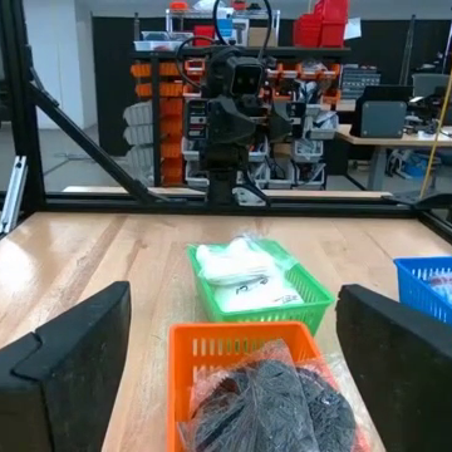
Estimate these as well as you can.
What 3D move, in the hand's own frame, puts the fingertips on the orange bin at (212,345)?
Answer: 7 mm right, 157 mm down and 190 mm forward
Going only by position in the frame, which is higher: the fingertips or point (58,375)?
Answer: the fingertips
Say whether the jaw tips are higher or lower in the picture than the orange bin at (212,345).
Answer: higher
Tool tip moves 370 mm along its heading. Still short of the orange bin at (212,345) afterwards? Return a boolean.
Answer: false
